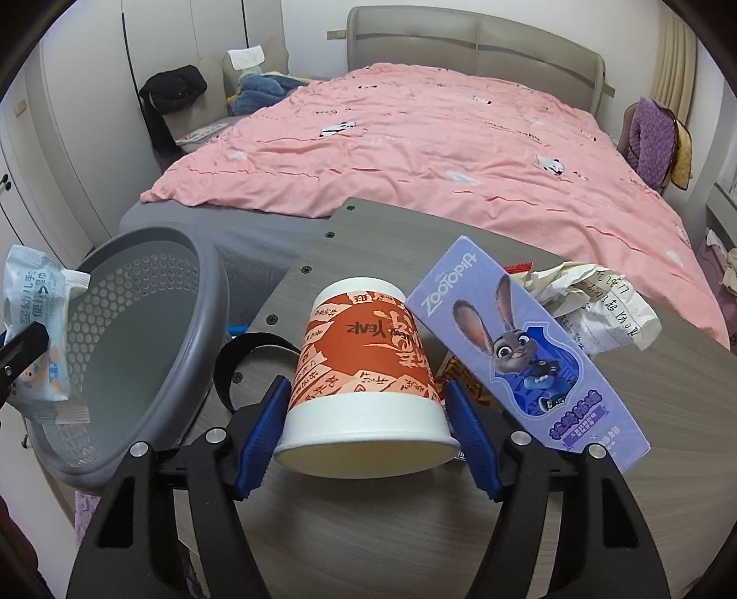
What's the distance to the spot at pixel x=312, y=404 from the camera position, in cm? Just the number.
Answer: 8.8
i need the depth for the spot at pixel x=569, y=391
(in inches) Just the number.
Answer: 3.8
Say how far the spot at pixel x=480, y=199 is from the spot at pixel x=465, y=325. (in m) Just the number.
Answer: 0.390
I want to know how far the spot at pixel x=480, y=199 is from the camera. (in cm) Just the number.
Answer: 42.6
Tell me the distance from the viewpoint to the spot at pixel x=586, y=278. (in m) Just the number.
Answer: 0.111
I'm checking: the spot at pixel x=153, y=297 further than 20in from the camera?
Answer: No.
